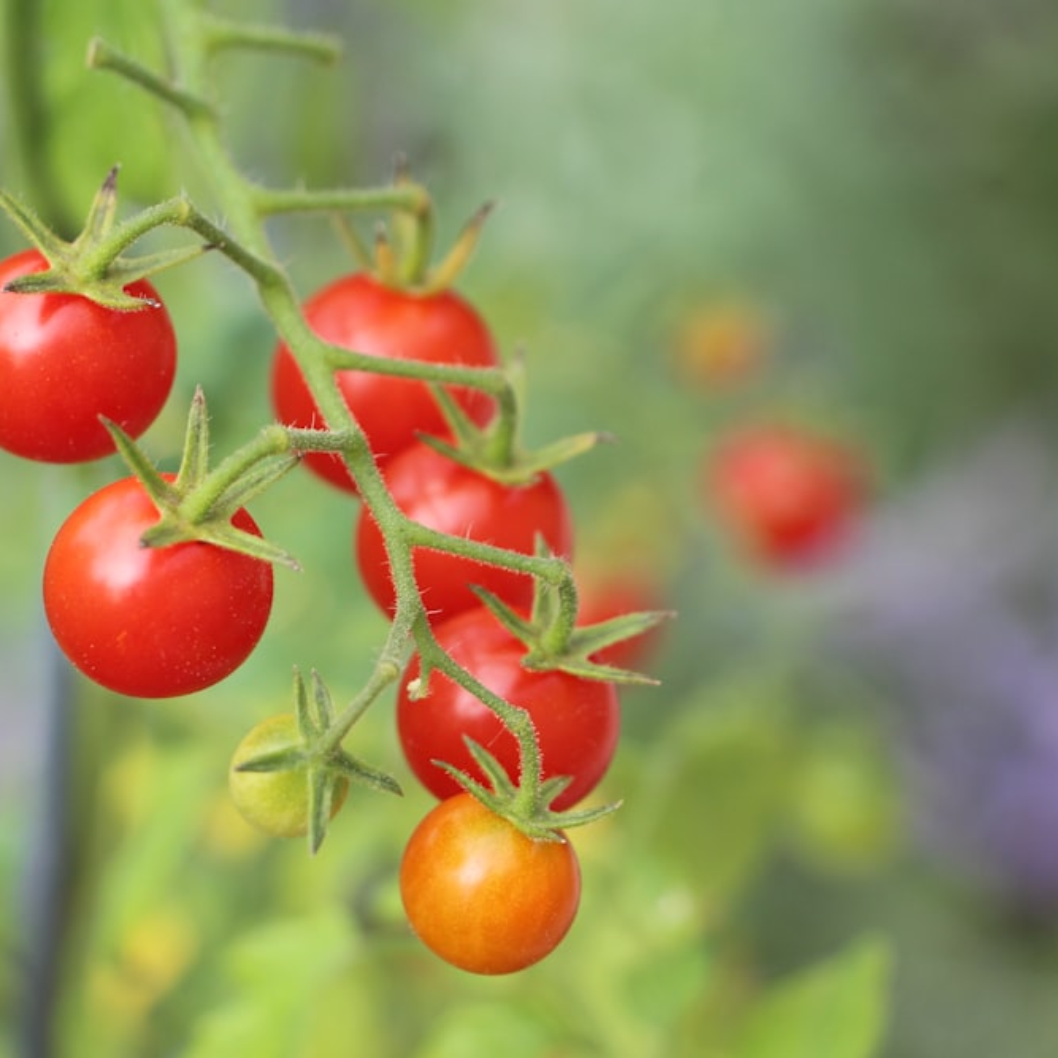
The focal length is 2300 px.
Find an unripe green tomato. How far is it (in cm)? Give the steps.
Position in the image: (275, 787)
Edges: (259, 724), (291, 836)
Apparent size = sqrt((291 - 259)^2 + (836 - 724)^2) = 116 px
Actual size ≈ 1.2 cm
Depth = focal length * actual size / apparent size = 2300 * 1.2 / 116 = 23.8 cm
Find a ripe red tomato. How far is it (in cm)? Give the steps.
Position in the image: (392, 338)
Edges: (279, 419), (478, 316)
Apparent size = sqrt((478 - 279)^2 + (419 - 316)^2) = 224 px
Actual size ≈ 2.7 cm
Depth = focal length * actual size / apparent size = 2300 * 2.7 / 224 = 27.7 cm
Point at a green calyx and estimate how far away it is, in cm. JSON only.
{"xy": [92, 248], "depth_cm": 24.2}
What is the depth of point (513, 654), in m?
0.253
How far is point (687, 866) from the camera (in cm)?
35.5
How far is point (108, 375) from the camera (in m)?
0.245
